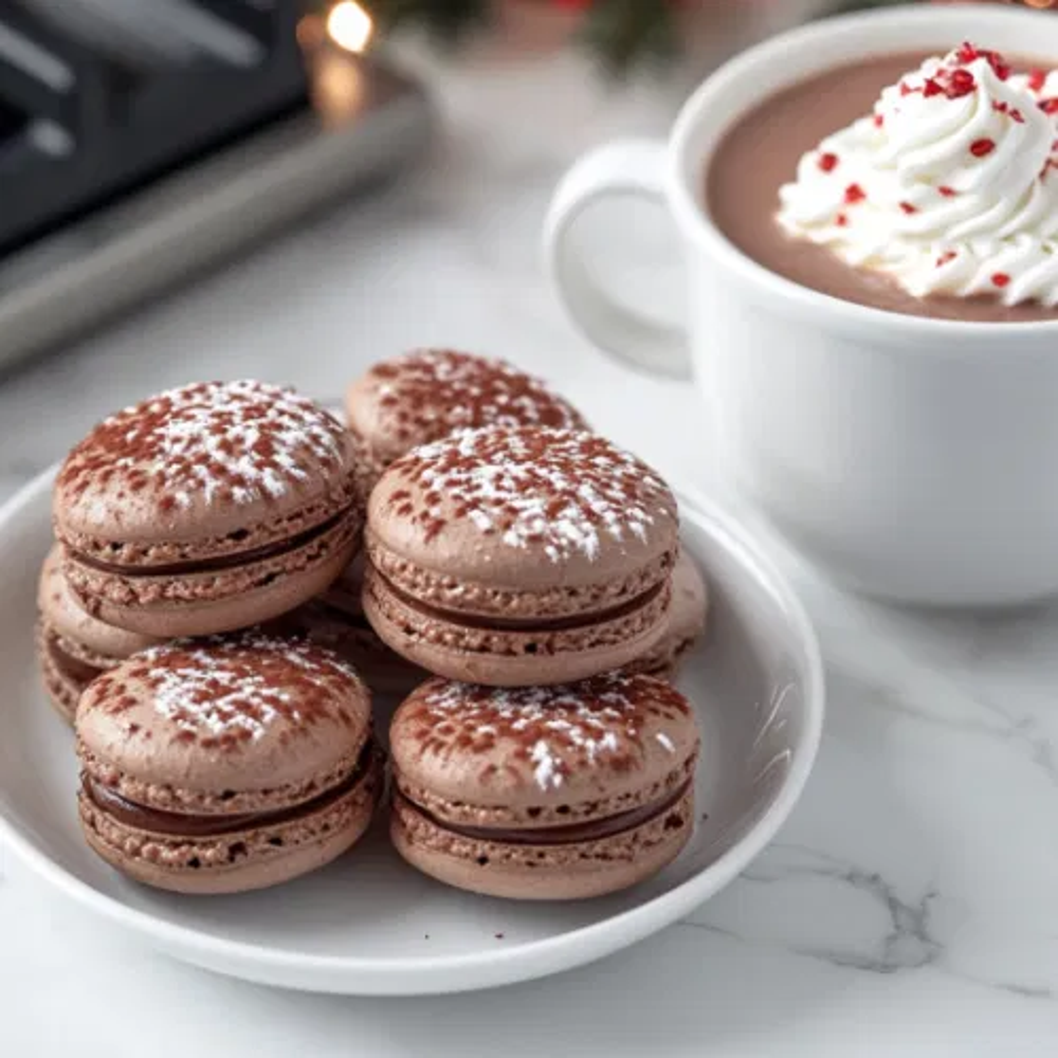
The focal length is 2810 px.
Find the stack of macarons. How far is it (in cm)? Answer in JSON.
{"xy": [350, 606], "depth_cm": 47.1}
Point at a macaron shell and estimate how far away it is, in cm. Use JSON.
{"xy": [235, 849], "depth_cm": 42.5}
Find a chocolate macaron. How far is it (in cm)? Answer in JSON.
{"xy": [519, 557], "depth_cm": 42.7}
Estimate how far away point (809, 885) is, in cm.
45.4
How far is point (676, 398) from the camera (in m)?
0.575
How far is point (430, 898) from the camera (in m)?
0.437
